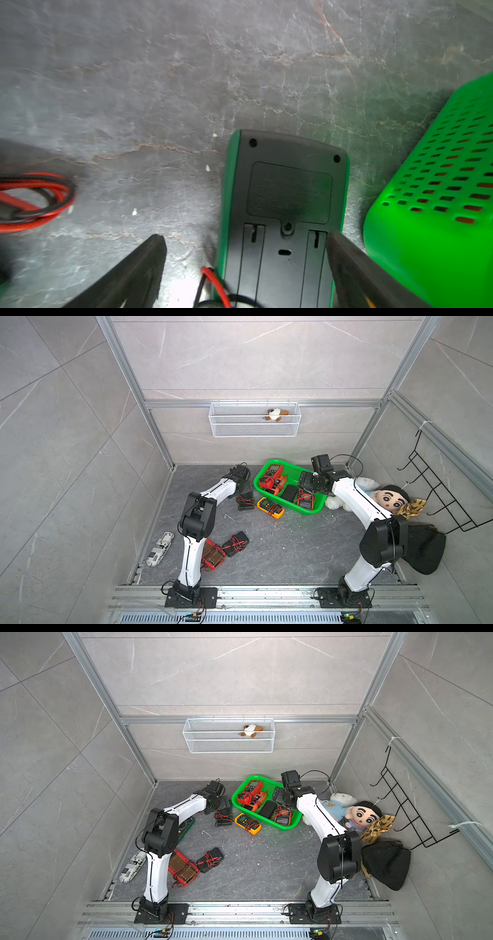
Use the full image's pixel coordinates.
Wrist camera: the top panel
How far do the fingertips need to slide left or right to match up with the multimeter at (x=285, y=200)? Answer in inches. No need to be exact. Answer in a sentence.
Laterally, the multimeter at (x=285, y=200) lies away from the gripper tips by 1 in right.

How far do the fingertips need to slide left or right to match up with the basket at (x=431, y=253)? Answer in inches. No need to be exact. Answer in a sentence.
Laterally, the basket at (x=431, y=253) lies away from the gripper tips by 4 in right.

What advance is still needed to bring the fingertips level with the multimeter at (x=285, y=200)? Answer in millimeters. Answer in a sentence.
Measured along the approach axis, the fingertips are short of the multimeter at (x=285, y=200) by 21 mm.

